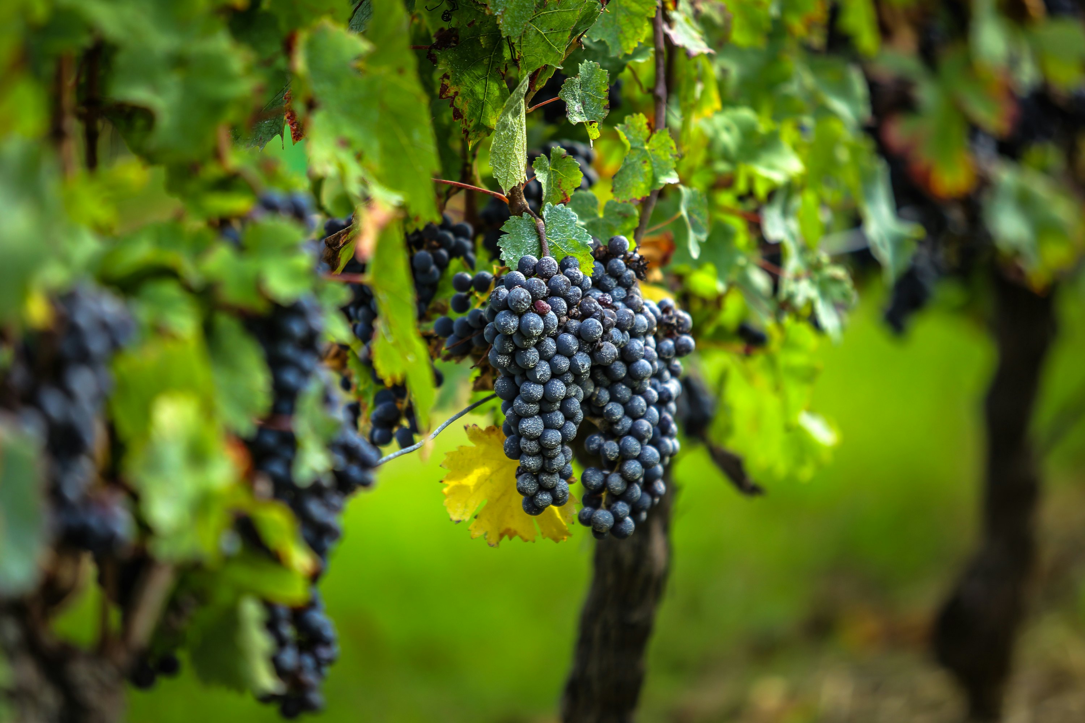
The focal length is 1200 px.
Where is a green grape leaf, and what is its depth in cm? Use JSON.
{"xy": [370, 111], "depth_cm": 56.6}
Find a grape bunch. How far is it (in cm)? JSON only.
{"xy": [629, 392], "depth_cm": 65.5}
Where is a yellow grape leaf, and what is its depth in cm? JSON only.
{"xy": [496, 492], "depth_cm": 67.9}
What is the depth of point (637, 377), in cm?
65.2
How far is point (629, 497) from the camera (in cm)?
66.4
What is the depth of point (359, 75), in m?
0.56
